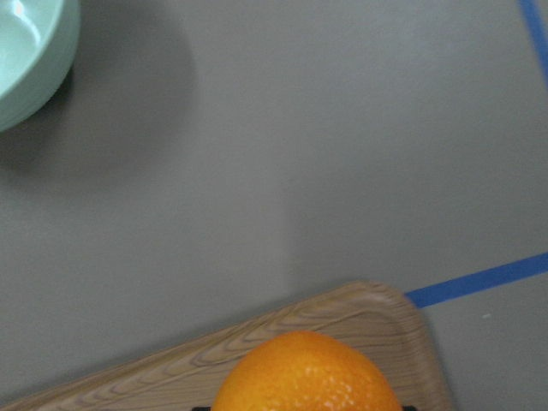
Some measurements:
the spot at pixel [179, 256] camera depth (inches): 10.0
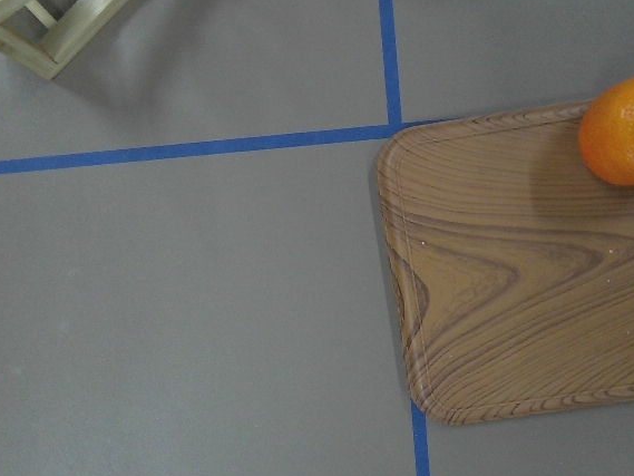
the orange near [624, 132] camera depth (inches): 12.6
